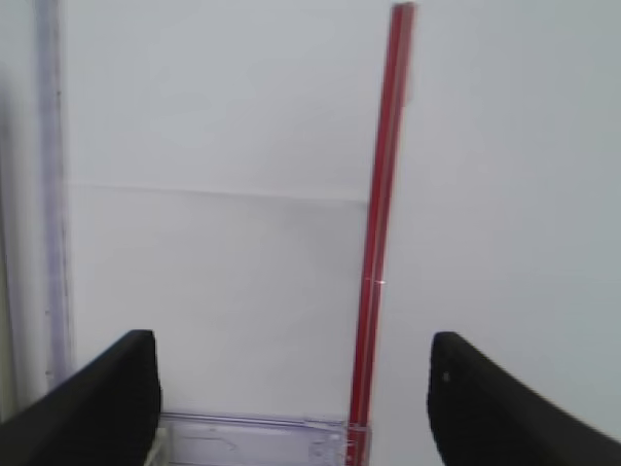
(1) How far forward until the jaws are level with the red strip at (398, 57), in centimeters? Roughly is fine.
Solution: 14 centimeters more.
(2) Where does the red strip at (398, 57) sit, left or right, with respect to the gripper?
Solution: Right, no doubt.
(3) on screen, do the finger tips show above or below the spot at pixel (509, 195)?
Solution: In the image, the finger tips are below the spot at pixel (509, 195).
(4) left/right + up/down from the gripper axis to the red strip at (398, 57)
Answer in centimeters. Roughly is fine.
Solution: Shift 5 centimeters right and 6 centimeters up.
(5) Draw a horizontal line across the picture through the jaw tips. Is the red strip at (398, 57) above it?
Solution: Yes.
